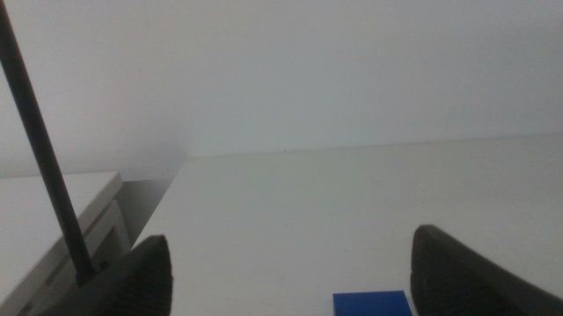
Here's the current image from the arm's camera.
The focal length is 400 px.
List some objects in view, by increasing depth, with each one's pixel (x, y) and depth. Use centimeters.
1. black pole: [10, 57], 35.8 cm
2. white cabinet: [37, 269], 42.1 cm

